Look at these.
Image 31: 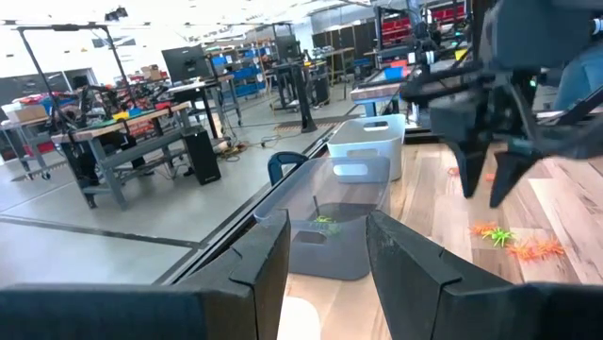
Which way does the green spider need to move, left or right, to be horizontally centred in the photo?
left
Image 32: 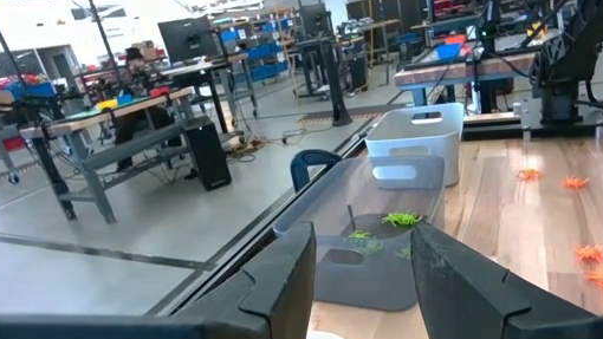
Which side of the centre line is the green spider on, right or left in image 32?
right
